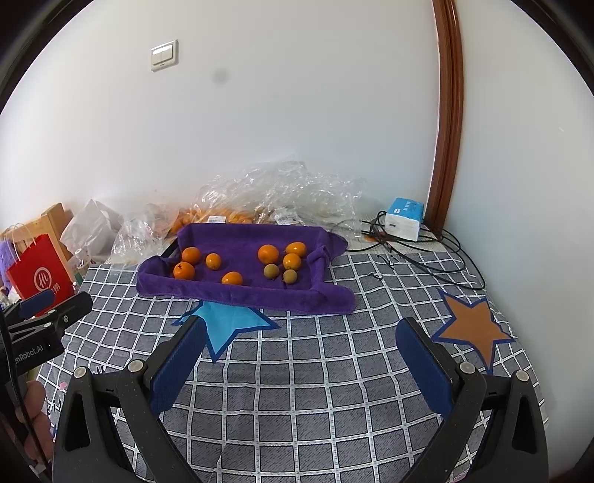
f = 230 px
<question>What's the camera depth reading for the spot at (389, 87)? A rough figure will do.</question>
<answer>47 cm</answer>
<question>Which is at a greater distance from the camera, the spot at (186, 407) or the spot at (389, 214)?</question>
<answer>the spot at (389, 214)</answer>
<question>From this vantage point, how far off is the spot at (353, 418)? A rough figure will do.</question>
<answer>21 cm</answer>
